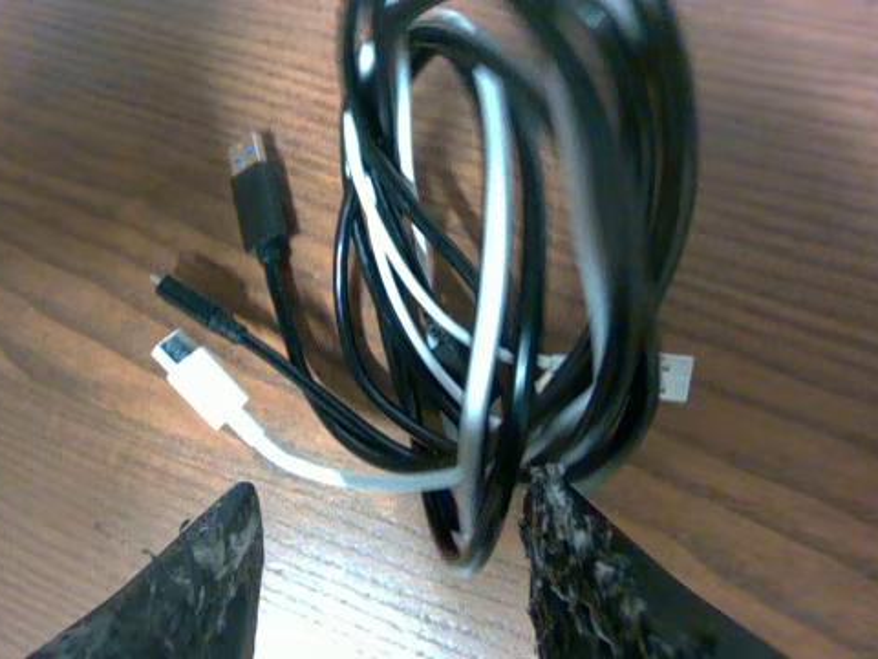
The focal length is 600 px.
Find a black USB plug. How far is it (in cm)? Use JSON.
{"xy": [256, 183], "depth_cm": 19.0}
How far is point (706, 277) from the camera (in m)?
0.174
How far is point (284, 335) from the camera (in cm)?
18.3
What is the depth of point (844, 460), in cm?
15.7
